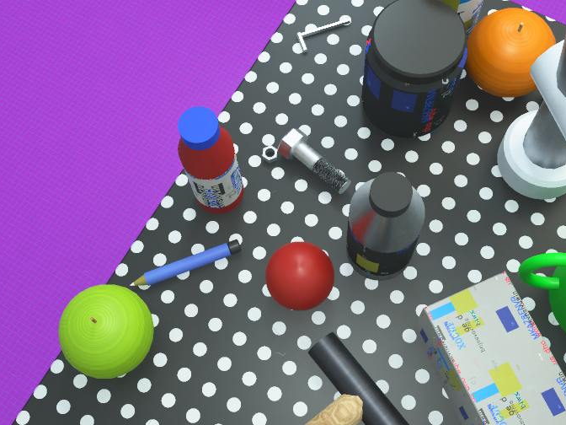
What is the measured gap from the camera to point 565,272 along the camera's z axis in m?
0.627

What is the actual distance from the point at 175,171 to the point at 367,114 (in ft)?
2.349

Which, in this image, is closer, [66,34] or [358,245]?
[358,245]

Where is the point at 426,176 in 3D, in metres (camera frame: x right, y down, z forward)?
(0.127, -0.032, 0.713)

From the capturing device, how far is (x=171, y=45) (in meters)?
1.478

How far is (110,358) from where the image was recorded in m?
0.611

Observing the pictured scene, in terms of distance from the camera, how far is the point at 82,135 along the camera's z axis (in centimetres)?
142.3

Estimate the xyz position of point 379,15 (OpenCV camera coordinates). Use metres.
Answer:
(0.077, -0.158, 0.645)

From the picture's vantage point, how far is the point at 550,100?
1.915ft

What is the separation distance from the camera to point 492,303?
595 millimetres

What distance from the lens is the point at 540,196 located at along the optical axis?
69.0cm

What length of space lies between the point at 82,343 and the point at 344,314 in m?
0.214

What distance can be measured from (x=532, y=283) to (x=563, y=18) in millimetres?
963

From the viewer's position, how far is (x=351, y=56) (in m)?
0.759

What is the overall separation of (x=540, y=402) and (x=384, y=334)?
0.141m

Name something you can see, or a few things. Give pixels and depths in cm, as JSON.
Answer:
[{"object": "marker", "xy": [189, 263], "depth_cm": 68.3}, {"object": "hex key", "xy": [317, 30], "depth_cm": 76.5}]
